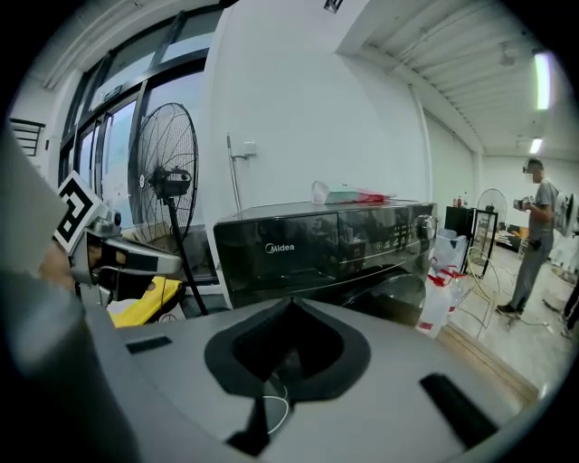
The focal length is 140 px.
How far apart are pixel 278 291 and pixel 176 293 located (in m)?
0.63

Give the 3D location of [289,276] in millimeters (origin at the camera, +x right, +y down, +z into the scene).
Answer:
(-4, 80, 230)

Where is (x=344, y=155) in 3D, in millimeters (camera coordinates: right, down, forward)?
(420, -600, 967)

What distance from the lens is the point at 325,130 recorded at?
2.949ft

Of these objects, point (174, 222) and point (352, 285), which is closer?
point (352, 285)

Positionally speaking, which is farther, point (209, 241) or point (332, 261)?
point (209, 241)

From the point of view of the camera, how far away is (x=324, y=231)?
223 millimetres

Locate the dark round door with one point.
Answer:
(407, 303)

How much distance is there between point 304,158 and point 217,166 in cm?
61.5

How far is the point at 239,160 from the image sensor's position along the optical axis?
849 mm

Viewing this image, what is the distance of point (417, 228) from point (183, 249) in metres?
1.05

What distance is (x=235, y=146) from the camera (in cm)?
81.9

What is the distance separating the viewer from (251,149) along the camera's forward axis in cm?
84.3

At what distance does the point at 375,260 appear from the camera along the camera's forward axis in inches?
9.90

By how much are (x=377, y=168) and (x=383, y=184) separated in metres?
0.15

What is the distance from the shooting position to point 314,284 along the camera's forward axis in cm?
23.9

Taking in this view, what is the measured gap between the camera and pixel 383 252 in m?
0.25

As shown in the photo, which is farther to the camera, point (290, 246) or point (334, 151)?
point (334, 151)
